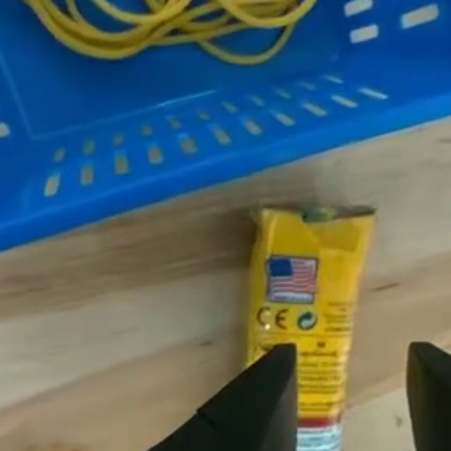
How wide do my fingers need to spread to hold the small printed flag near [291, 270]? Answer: 1.2 centimeters
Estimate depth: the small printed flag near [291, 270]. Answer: 14.9 centimeters
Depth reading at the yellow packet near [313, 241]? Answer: 14.9 centimeters
